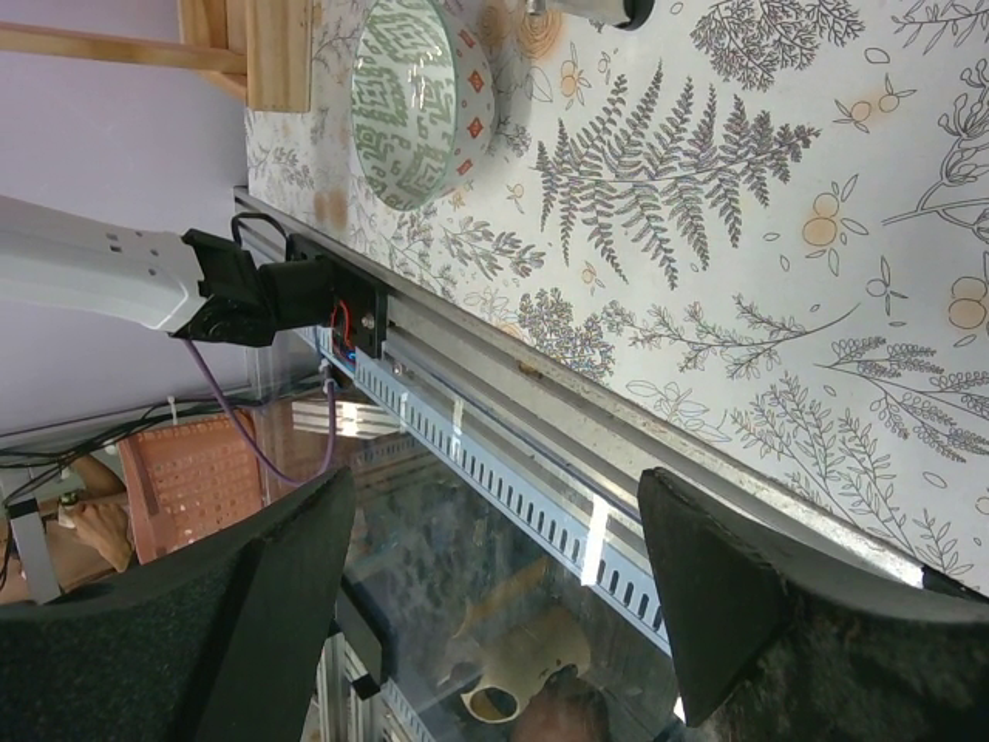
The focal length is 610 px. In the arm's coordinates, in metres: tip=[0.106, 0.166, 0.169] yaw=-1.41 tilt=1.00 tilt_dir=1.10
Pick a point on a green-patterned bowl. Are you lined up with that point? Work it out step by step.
Green-patterned bowl: pixel (421, 88)
Where the gripper would land if lowered straight down: (816, 337)
Gap right in the image ≈ -0.266 m
Gap up in the image ≈ 0.112 m
Image right, in the arm's axes = (cos(yaw), sin(yaw)) = (cos(-1.41), sin(-1.41)) = (0.160, -0.987)
Image up, in the arm's axes = (-sin(yaw), cos(yaw)) = (0.987, 0.160)
Move = gap right × image right + gap up × image up = -0.266 × (0.160, -0.987) + 0.112 × (0.987, 0.160) = (0.068, 0.280) m
New position = tip + move = (0.106, 0.166) + (0.068, 0.280) = (0.174, 0.446) m
Length of the move = √(0.068² + 0.280²) = 0.288 m
Lined up (within 0.02 m)? 0.288 ≥ 0.02, so no
